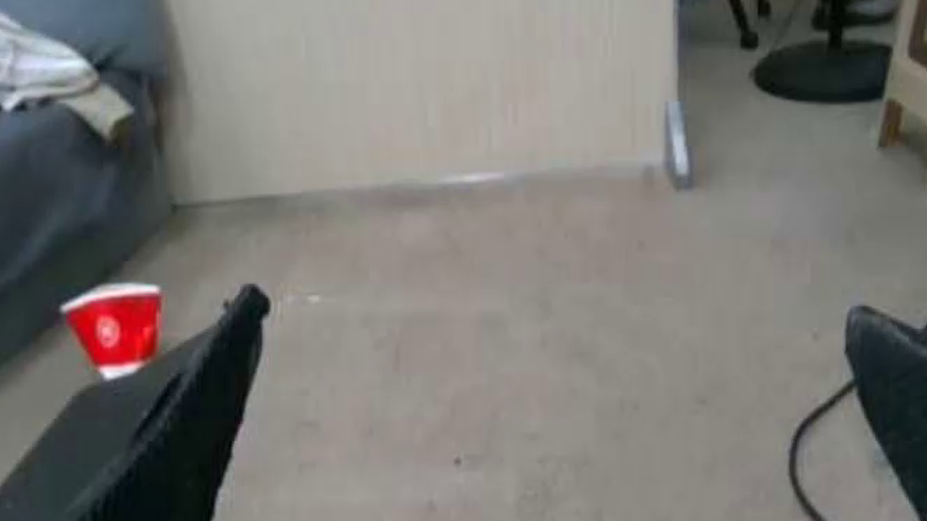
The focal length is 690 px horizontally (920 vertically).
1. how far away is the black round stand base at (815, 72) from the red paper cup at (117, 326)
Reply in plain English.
The distance of the red paper cup at (117, 326) from the black round stand base at (815, 72) is about 1654 mm.
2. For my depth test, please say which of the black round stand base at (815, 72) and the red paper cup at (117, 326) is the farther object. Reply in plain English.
Of the black round stand base at (815, 72) and the red paper cup at (117, 326), the one with the larger depth is the black round stand base.
